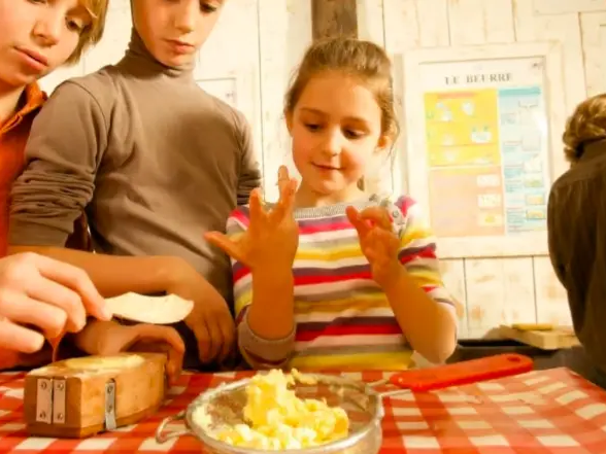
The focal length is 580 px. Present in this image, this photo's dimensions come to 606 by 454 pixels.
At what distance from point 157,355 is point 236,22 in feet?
5.47

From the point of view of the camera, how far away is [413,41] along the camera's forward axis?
206cm

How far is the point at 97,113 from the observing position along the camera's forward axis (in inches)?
37.5

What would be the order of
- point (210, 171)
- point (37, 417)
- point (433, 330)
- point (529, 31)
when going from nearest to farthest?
point (37, 417)
point (433, 330)
point (210, 171)
point (529, 31)

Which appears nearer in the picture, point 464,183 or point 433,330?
point 433,330

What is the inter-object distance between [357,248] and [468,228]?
3.81 ft

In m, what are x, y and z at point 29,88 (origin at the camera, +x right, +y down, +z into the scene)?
(-0.50, -0.25, 1.05)

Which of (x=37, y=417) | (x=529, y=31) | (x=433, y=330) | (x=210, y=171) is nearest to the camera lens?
(x=37, y=417)

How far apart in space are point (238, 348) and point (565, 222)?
3.29 feet

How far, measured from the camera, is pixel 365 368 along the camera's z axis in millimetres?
939

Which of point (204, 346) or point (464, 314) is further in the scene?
point (464, 314)

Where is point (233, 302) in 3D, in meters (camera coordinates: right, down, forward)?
(-0.13, 0.14, 1.06)

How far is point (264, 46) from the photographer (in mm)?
2072

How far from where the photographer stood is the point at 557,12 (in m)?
2.03

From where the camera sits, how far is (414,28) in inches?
81.2

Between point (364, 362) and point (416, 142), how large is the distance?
125 centimetres

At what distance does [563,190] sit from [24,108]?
4.28ft

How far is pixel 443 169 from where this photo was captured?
2.05 meters

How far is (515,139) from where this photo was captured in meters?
2.04

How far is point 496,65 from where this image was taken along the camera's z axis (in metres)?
2.04

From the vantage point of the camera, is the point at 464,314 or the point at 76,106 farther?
the point at 464,314

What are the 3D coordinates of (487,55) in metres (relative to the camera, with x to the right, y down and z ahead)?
(0.65, -0.60, 2.04)

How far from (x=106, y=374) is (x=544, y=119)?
1874mm
